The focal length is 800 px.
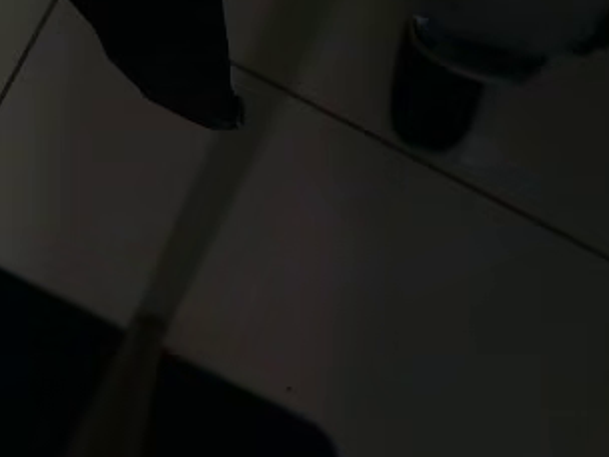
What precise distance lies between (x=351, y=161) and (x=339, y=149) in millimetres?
14

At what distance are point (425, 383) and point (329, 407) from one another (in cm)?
8.1

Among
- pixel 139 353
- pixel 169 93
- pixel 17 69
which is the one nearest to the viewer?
pixel 169 93

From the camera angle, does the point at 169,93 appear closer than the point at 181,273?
Yes

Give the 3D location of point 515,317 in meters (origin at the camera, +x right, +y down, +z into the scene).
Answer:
(0.173, 0.074, 0.643)

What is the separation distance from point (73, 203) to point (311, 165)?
19.6 cm

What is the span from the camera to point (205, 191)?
0.670 m

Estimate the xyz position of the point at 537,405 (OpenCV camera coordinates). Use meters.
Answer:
(0.192, 0.147, 0.644)

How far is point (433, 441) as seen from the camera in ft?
2.152

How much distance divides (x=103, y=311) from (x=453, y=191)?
0.992 feet

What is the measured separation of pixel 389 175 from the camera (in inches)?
25.64

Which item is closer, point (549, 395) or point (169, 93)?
point (169, 93)

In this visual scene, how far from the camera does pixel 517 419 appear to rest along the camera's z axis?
64.7 cm

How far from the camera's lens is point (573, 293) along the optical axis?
63.6cm

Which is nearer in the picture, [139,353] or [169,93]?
[169,93]

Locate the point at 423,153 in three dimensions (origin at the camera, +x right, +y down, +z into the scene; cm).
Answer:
(9.8, -6.1, 64.8)

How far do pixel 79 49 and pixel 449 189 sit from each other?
0.324 m

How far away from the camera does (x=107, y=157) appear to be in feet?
2.226

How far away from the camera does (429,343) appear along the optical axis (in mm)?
653

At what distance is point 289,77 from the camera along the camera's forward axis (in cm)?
65.6

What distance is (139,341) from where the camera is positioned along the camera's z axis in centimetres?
61.8

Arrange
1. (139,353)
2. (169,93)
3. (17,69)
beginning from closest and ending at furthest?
(169,93) < (139,353) < (17,69)
